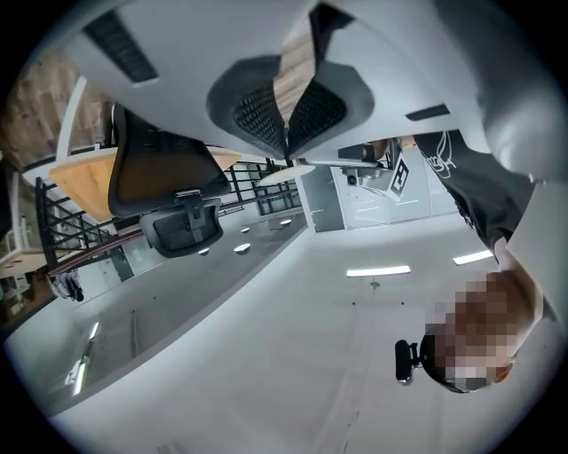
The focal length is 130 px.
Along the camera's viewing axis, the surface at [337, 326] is 2.2 metres out.
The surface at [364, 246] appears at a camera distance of 3.4 metres.
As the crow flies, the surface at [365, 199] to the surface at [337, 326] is 3.0 metres.
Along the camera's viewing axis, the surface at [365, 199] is 3.1 metres out.
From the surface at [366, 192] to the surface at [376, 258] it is 1.8 metres.
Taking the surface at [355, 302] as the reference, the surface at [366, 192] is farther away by 0.5 metres.
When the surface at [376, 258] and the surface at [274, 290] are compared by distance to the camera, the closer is the surface at [274, 290].
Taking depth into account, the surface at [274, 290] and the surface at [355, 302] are 1.8 metres apart.
